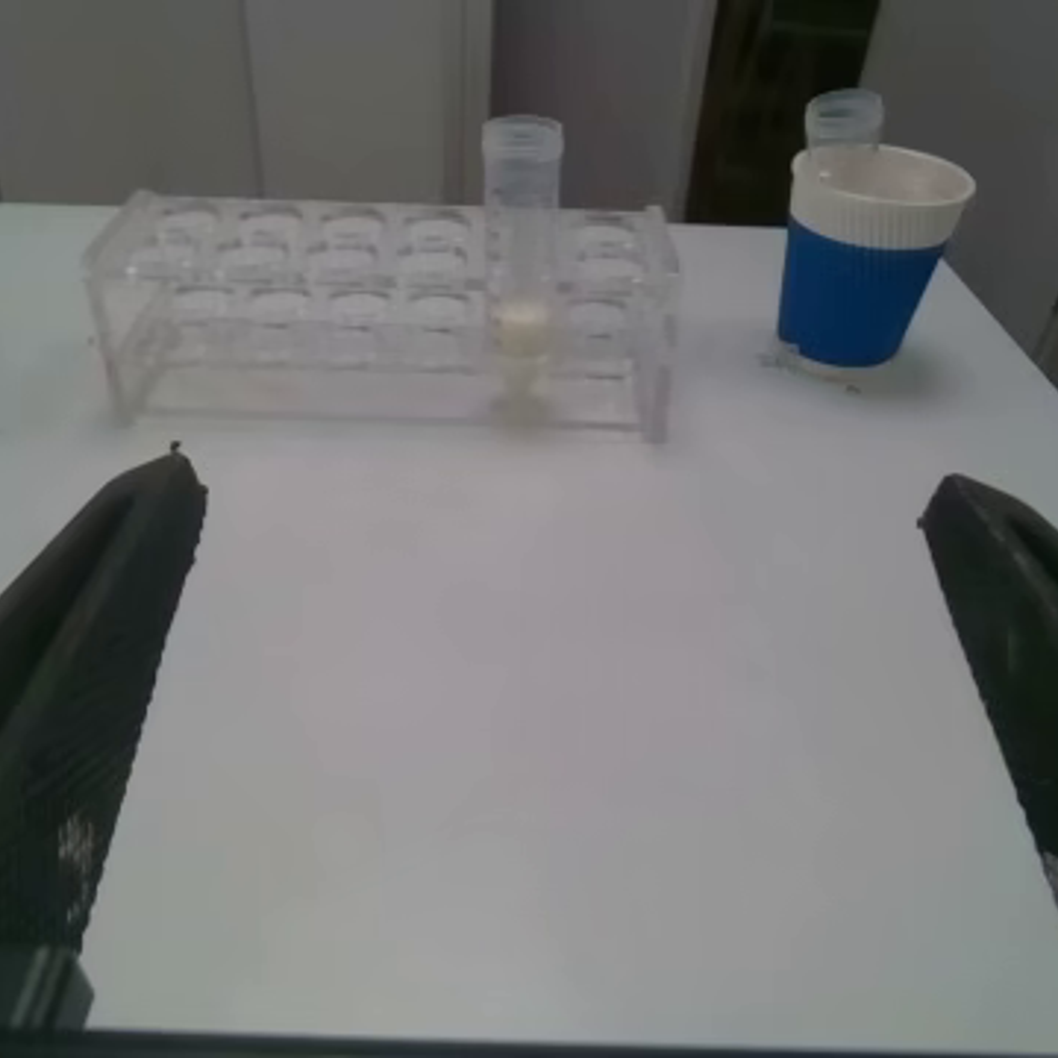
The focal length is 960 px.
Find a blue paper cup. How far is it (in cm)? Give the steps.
Position in the image: (880, 195)
Opposite edges: (865, 367), (887, 147)
Apparent size = √((887 - 865)² + (367 - 147)²) = 221 px
True size ≈ 9.8 cm
Distance = focal length · true size / apparent size = 960 · 9.8 / 221 = 42.6 cm
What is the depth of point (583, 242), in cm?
41.4
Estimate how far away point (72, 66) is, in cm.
128.6
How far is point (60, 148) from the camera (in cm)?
135.9
